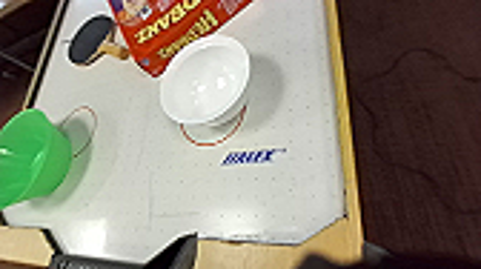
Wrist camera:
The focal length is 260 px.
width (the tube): Can't see any tube.
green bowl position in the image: (30,161)
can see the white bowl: Yes.
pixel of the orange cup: Not in view.
